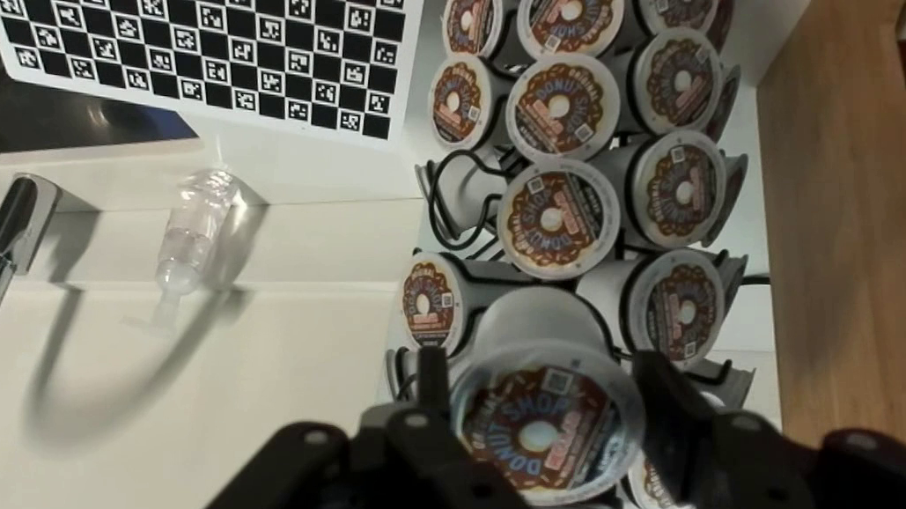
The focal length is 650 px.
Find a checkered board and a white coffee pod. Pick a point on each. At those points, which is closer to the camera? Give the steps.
Checkered board: at (289, 64), depth ≈ 46.1 cm
White coffee pod: at (559, 212), depth ≈ 26.4 cm
Compare the depths: 26.4 < 46.1
Answer: white coffee pod
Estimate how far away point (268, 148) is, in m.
0.644
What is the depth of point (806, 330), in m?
0.372
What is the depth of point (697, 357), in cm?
26.5
